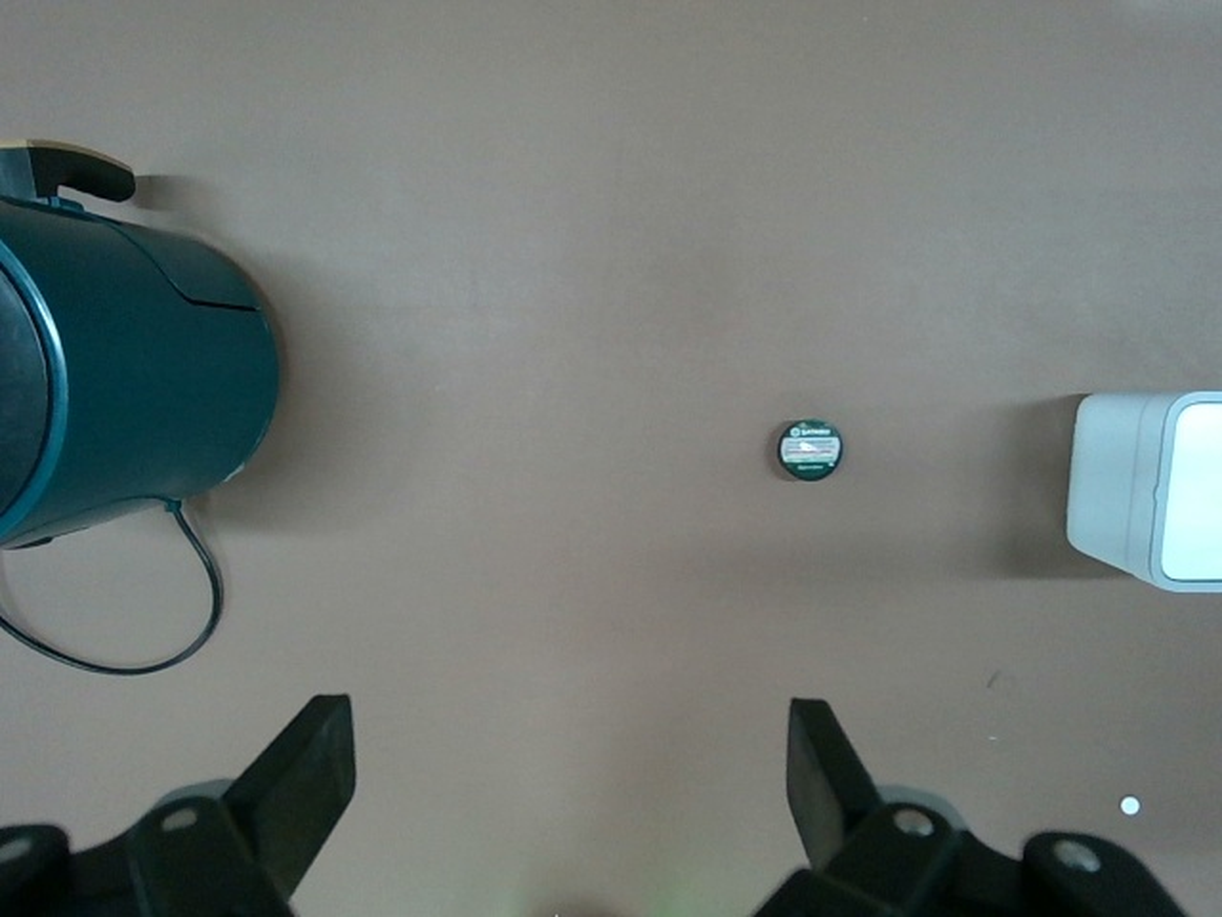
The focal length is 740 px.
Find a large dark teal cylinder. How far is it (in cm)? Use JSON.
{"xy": [115, 383], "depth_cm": 43.1}
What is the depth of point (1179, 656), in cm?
67.7
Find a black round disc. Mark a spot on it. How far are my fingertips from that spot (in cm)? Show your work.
Where the fingertips would meet: at (570, 746), depth ≈ 16.4 cm
Black round disc: at (808, 451), depth ≈ 63.3 cm
Forward = object depth - fingertip depth = 63.3 - 16.4 = 46.9 cm
Right of the fingertips ≈ 17.4 cm
Down from the fingertips ≈ -7.5 cm
Total distance = √(forward² + right² + down²) = √(46.9² + 17.4² + (-7.5)²) = 50.6 cm
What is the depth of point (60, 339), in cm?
39.1
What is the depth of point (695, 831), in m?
0.704
